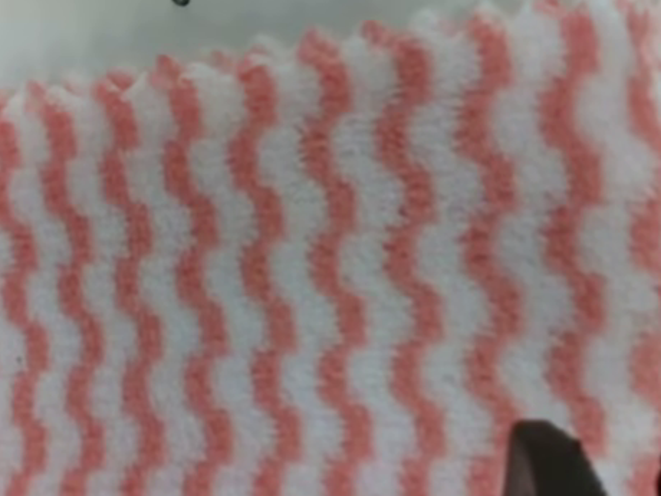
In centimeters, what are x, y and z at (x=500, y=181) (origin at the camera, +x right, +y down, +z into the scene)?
(2.9, -1.1, 15.3)

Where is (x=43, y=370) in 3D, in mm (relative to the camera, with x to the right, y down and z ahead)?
(-58, 25, 174)

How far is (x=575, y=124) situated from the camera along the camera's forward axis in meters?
0.150

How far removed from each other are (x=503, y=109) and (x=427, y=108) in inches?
0.50

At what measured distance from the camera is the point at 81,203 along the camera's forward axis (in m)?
0.171

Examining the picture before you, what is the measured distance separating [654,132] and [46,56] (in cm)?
11.5

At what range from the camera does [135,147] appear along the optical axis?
0.169 meters

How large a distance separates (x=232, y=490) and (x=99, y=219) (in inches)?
2.32

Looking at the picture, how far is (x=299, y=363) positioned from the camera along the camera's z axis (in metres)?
0.162

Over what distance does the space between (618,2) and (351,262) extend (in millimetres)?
61

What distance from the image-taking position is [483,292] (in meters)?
0.154

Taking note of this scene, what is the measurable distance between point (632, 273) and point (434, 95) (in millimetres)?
45

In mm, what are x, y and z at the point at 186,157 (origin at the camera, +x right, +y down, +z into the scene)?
(-28, -17, 166)

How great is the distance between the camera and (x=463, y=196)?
155 mm

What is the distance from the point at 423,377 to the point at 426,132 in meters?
0.043

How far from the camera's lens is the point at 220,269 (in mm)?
166

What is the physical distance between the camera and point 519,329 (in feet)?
0.503

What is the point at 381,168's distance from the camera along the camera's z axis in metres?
0.158
